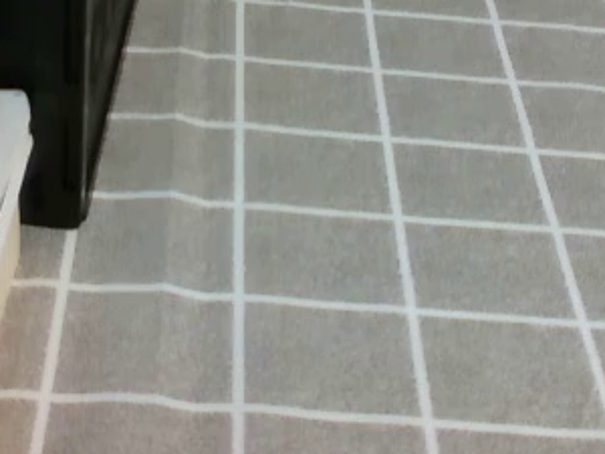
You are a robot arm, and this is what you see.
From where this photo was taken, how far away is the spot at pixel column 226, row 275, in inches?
The camera is 13.4 in from the spot at pixel column 226, row 275.
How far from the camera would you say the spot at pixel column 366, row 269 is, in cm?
The depth is 35.1 cm.
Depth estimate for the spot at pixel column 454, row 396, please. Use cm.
About 31.9 cm from the camera.
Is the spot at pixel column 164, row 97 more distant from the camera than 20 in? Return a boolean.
False
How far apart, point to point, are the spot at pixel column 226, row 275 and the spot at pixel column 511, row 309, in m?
Somewhere around 0.080 m.
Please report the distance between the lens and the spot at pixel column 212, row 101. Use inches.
I'd estimate 15.8 in.
